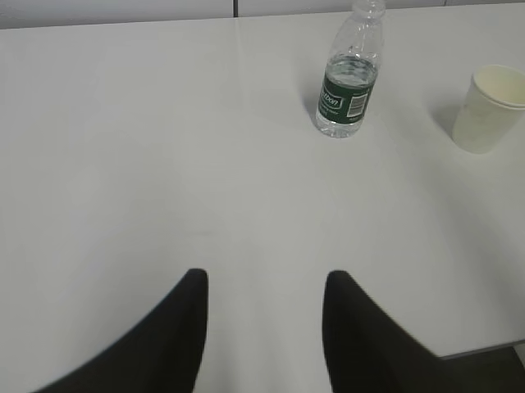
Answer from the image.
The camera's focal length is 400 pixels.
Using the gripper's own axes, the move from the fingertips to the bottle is 90 mm to the right, 18 mm up and 350 mm forward.
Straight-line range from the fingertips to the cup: 415 mm.
